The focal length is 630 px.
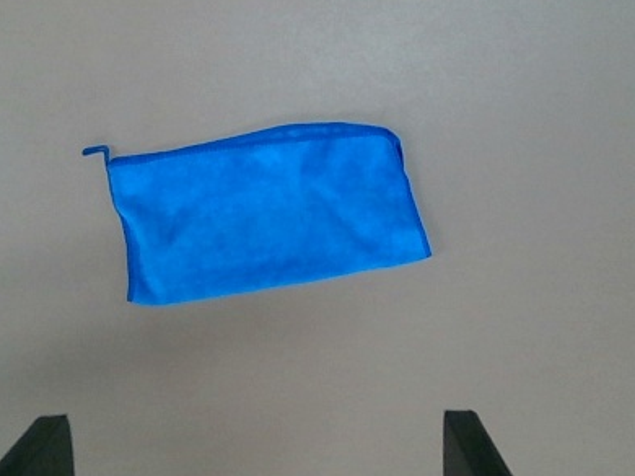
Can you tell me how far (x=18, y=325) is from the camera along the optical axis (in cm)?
62.3

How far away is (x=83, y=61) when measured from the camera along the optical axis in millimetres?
579

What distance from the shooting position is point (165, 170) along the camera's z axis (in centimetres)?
59.7

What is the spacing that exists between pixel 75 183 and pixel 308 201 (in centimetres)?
22.6

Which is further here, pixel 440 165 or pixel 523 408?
pixel 523 408

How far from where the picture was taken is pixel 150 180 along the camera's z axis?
0.598 metres

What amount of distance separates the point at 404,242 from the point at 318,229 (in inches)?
3.32

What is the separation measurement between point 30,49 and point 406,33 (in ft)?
1.167

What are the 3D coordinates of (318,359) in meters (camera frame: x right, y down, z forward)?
(0.000, 0.120, 0.639)

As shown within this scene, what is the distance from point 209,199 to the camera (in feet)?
1.985

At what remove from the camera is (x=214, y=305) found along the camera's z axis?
62.6cm

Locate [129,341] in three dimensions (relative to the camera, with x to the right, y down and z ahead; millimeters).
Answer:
(-187, 102, 629)

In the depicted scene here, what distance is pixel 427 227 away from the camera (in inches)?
24.32

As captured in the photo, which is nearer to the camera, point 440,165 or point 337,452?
point 440,165

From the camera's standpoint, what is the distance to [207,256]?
615 mm

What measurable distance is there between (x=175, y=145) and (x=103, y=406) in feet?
0.897

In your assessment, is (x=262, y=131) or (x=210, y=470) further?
(x=210, y=470)

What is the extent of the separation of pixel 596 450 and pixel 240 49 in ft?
1.768

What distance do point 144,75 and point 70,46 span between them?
74 mm

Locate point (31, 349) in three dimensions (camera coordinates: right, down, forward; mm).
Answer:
(-286, 111, 628)

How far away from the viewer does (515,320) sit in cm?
63.8
